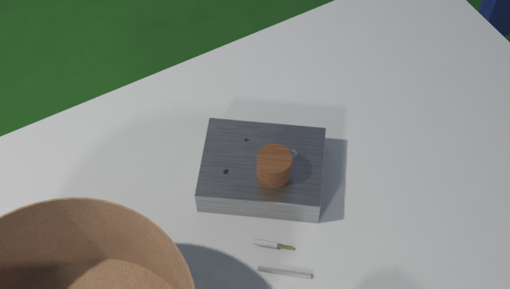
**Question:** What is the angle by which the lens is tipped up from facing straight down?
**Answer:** 35°

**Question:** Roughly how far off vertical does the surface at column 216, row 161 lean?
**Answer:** 90°

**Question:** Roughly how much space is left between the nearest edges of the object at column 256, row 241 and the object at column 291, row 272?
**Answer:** 1 in

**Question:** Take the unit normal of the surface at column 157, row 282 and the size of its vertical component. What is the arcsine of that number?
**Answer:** 90°

